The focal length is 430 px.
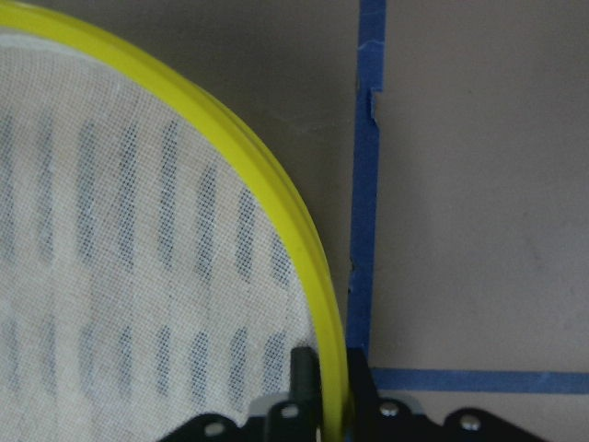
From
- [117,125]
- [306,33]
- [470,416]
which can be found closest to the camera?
[470,416]

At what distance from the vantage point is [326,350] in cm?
12.0

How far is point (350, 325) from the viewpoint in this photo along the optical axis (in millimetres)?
179

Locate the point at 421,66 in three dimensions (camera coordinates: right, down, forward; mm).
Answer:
(48, -58, 162)

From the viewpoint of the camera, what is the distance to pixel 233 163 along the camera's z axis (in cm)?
11.2

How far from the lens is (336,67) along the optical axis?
16.3 cm

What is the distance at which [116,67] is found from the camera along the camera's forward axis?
0.11 metres

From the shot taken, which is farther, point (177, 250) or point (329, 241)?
point (329, 241)

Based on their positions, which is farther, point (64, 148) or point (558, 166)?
point (558, 166)

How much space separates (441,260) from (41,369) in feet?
0.53

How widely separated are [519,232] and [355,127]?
0.08m

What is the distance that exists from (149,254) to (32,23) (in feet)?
0.25

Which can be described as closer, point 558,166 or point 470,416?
point 470,416

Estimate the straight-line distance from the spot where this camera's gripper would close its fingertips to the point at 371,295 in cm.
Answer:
3.7

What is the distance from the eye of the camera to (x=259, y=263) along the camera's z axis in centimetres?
14.7

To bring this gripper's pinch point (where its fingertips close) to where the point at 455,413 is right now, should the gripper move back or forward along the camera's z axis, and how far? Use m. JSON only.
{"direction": "back", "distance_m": 0.051}

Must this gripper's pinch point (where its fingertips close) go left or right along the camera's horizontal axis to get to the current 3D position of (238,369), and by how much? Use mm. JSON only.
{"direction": "left", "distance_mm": 33}

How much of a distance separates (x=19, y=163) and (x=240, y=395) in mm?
112

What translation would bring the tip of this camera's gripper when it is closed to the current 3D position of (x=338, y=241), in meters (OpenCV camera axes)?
(0.005, -0.049, 0.013)

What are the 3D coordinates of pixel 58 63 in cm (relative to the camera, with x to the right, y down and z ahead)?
(-7.4, -4.9, 13.3)

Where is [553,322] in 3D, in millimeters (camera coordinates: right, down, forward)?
(107, 42, 177)

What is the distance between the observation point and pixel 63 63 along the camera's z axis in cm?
13.3

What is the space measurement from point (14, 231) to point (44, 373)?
55 mm

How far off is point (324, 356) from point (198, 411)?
0.07 metres

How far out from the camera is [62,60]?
132mm

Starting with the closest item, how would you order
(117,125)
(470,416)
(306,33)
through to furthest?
(470,416), (117,125), (306,33)

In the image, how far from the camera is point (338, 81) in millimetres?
164
